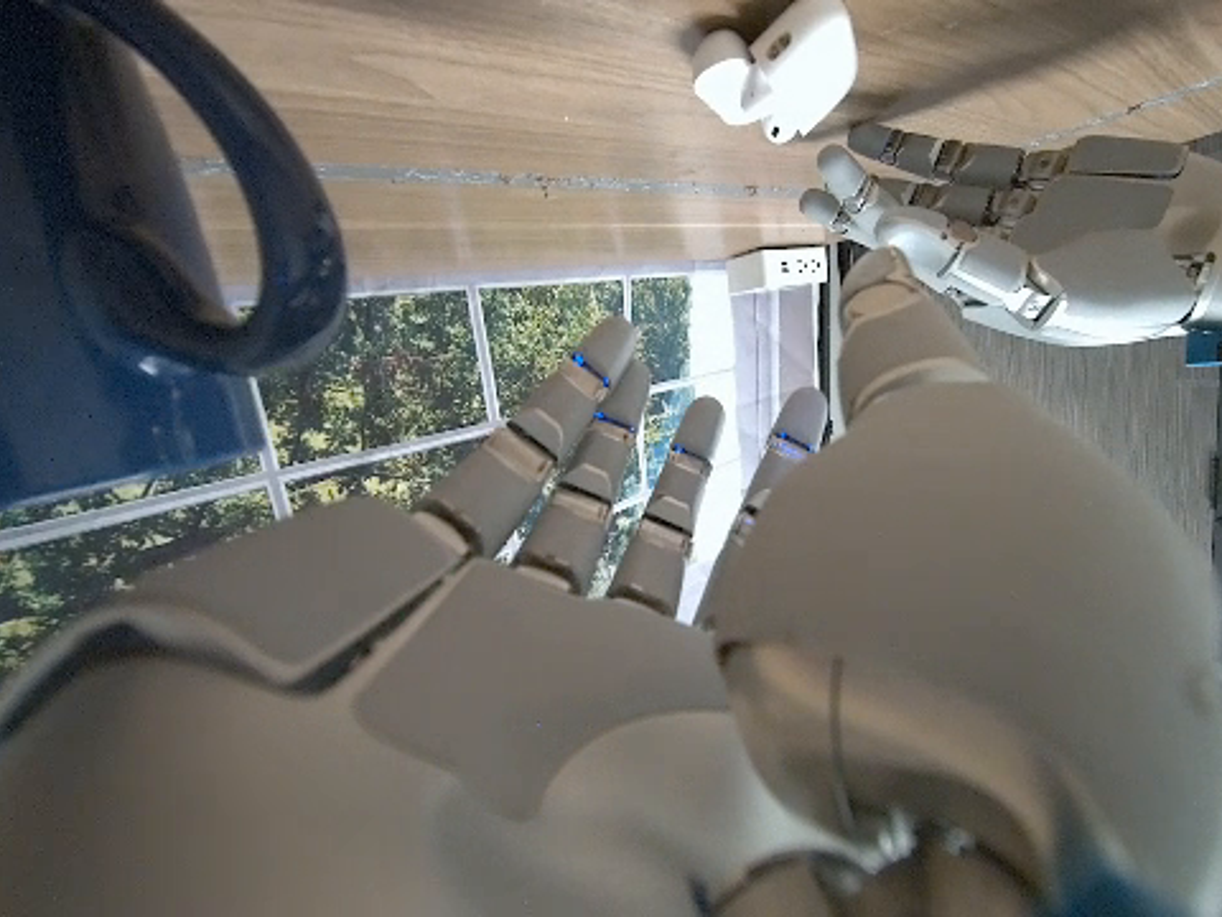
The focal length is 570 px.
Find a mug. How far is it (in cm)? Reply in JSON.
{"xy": [57, 230], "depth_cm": 9.4}
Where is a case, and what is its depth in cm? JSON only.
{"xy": [777, 62], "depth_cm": 19.2}
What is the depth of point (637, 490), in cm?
75.4
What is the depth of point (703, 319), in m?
0.797
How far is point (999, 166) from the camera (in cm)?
29.7
